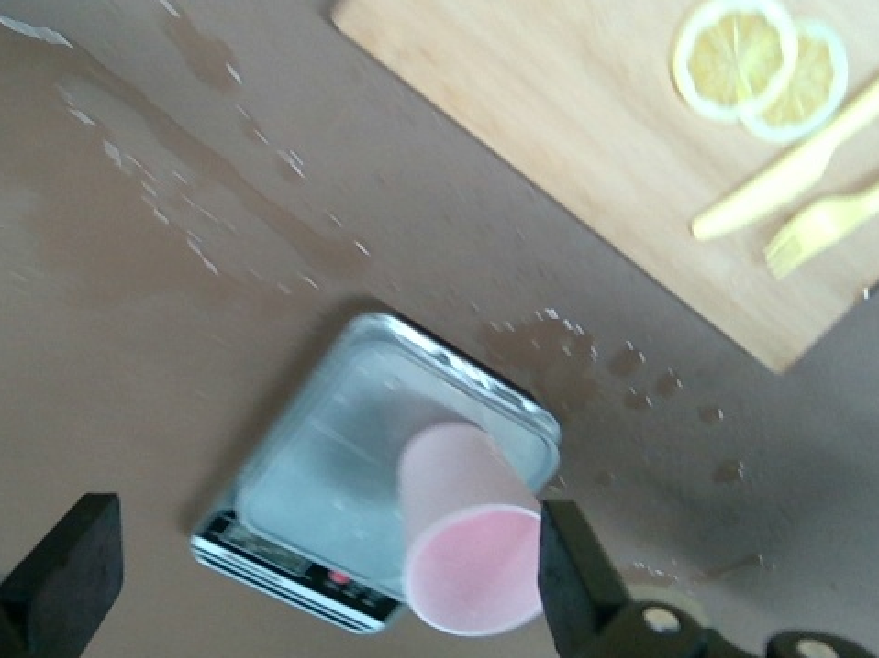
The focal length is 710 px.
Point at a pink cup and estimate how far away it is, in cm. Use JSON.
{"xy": [470, 514], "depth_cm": 30.8}
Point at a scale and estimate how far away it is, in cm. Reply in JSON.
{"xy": [307, 523], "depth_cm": 41.1}
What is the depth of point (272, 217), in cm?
38.0
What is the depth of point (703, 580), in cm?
50.4
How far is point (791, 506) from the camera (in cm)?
48.4
